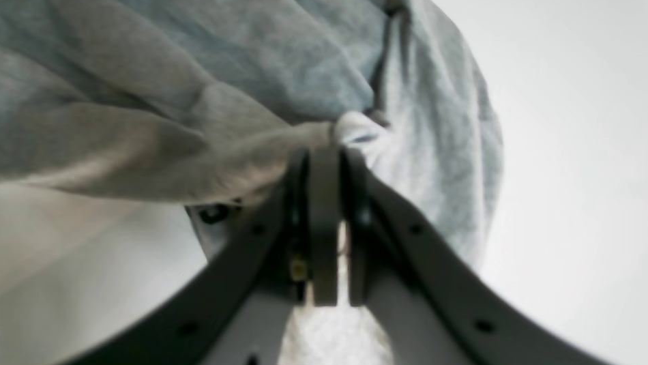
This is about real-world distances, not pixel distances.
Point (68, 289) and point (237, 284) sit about 286 millimeters from each other.
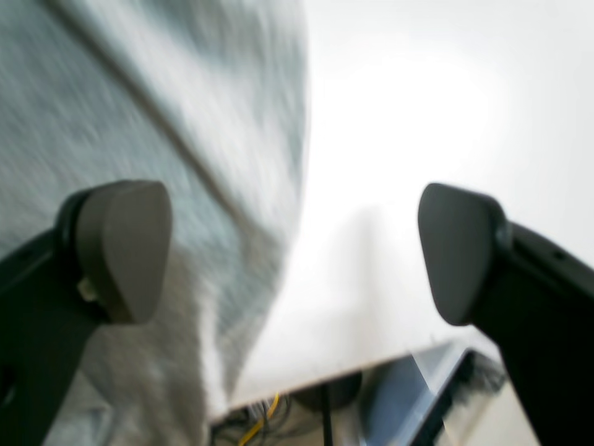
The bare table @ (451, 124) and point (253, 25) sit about 87 millimeters from each other.
